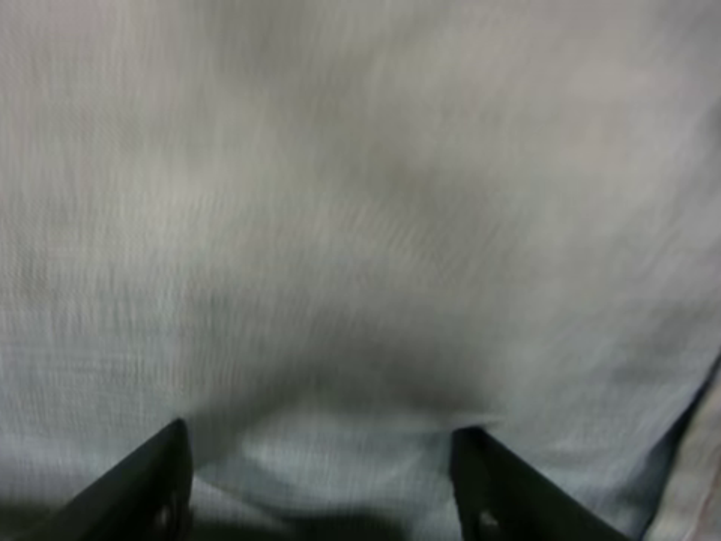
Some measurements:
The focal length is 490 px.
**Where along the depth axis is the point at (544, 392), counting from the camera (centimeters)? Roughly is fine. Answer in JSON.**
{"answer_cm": 9}

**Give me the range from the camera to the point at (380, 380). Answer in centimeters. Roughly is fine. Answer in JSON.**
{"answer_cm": 9}

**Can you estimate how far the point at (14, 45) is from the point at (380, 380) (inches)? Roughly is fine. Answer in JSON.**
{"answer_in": 3}

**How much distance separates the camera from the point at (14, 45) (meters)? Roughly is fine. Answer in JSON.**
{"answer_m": 0.07}

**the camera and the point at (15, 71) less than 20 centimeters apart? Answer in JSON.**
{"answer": true}

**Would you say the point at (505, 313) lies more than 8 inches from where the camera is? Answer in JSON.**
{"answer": false}

